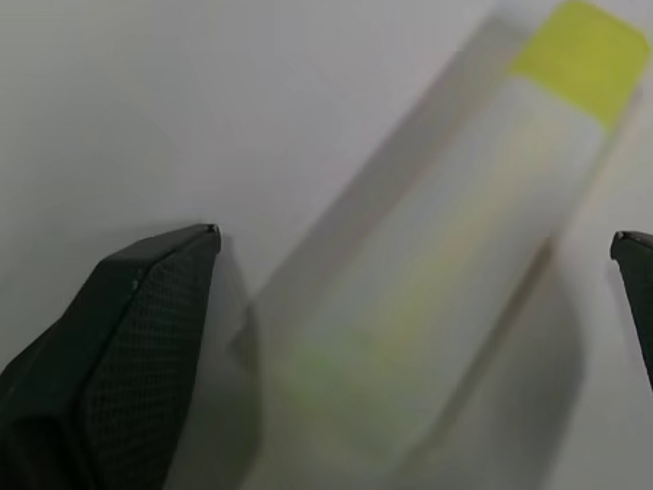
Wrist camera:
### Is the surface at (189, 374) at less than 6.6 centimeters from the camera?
Nope

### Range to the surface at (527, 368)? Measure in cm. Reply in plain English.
10.0 centimeters or so.

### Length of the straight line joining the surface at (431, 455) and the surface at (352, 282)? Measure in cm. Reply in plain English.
Estimated: 3.0 centimeters.

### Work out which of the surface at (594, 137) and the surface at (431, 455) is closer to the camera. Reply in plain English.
The surface at (431, 455), I think.

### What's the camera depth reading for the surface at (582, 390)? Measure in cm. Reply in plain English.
Maybe 10.0 centimeters.

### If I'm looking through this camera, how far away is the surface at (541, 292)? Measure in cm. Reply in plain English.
The surface at (541, 292) sits about 10.7 centimeters away.

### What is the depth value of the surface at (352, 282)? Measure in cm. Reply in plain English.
Estimated at 9.6 centimeters.

